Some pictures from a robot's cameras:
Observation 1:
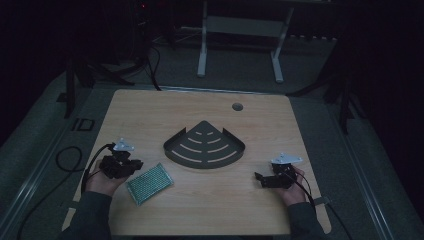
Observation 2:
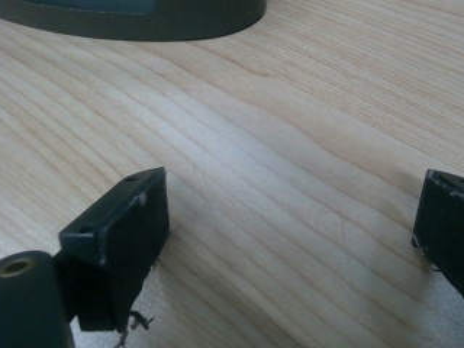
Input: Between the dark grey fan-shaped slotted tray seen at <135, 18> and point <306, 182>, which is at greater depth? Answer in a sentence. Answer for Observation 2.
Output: Seen from the camera, of the dark grey fan-shaped slotted tray seen at <135, 18> and point <306, 182> the further one is the dark grey fan-shaped slotted tray seen at <135, 18>.
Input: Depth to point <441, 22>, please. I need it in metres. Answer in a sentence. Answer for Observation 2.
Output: The photo places point <441, 22> at a depth of 0.193 meters.
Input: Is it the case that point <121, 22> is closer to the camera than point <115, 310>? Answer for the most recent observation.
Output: No
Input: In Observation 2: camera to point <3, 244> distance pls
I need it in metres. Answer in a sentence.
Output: Point <3, 244> lies at roughly 0.143 meters from the camera.
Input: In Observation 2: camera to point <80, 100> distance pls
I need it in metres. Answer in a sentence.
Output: The camera is separated from point <80, 100> by 0.180 meters.
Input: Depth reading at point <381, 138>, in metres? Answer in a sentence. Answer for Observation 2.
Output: The range from the camera to point <381, 138> is 0.152 meters.
